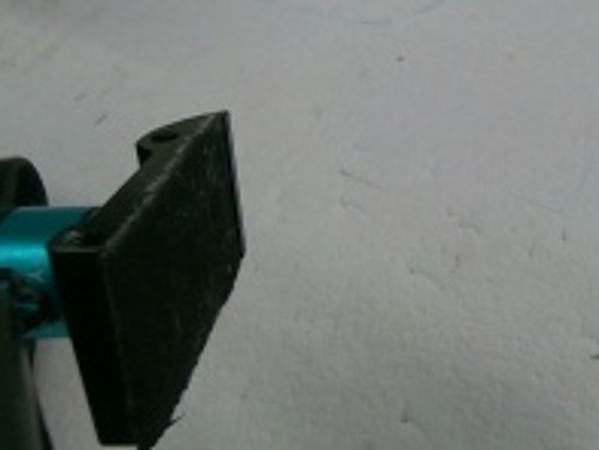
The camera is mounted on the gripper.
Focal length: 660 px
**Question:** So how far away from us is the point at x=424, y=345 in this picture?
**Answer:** 15.5 centimetres

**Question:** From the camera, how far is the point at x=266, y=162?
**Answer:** 19.9 centimetres

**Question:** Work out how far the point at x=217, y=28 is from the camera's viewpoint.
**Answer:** 24.3 centimetres

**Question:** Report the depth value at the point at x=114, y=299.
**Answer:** 7.8 centimetres

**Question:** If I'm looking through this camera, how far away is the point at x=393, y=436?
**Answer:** 14.4 centimetres

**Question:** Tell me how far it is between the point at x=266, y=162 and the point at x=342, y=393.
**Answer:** 7.6 centimetres

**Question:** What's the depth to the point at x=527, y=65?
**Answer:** 20.6 centimetres

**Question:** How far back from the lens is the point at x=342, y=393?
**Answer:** 15.2 centimetres

